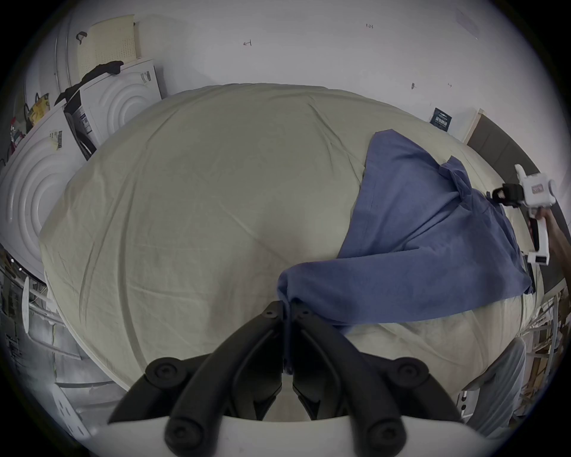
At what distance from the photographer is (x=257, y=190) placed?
201 millimetres

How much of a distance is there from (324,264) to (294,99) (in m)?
0.538

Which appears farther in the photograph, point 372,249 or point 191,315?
point 372,249

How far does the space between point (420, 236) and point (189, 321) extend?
0.264 m

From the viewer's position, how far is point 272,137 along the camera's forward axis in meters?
0.275

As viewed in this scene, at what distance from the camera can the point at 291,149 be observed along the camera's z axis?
253 mm

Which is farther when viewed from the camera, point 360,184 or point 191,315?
point 360,184

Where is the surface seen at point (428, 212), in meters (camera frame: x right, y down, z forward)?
(0.205, -0.024, 0.185)

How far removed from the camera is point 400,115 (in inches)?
20.30

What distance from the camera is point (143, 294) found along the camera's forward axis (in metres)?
0.122

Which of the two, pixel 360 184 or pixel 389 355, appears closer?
pixel 389 355

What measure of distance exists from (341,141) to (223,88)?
0.729m

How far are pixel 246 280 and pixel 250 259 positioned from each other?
0.020m

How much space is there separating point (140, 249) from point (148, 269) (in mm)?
32

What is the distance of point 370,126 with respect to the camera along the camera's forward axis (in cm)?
34.9

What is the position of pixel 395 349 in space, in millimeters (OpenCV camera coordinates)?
(100, 110, 107)

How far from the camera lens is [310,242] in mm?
165

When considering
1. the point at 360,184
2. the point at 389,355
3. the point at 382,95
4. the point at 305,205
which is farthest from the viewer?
the point at 382,95

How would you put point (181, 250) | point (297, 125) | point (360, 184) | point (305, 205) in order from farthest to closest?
1. point (297, 125)
2. point (360, 184)
3. point (305, 205)
4. point (181, 250)

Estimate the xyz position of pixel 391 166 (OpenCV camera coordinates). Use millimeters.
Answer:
(179, -106, 238)

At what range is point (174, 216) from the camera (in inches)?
6.91

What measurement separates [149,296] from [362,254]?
0.718 feet

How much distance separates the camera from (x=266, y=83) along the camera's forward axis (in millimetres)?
650
